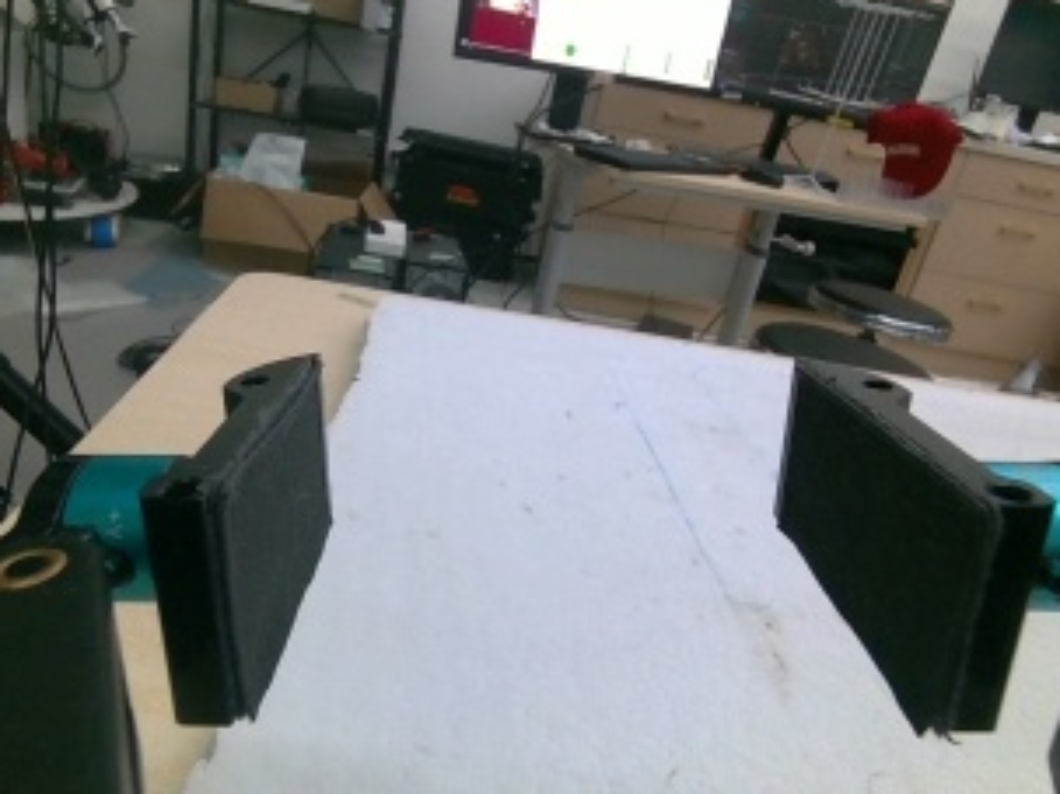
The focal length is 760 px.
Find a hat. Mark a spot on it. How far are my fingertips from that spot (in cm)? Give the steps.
Where the fingertips would meet: pixel (548, 425), depth ≈ 11.4 cm
Hat: pixel (918, 134), depth ≈ 164.9 cm
Forward = object depth − fingertip depth = 164.9 − 11.4 = 153.5 cm
Right of the fingertips ≈ 94.0 cm
Down from the fingertips ≈ -53.3 cm
Total distance = √(forward² + right² + down²) = √(153.5² + 94.0² + (-53.3)²) = 187.7 cm
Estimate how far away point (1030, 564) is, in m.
0.068
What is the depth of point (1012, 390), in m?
2.570
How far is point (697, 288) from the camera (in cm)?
217.7
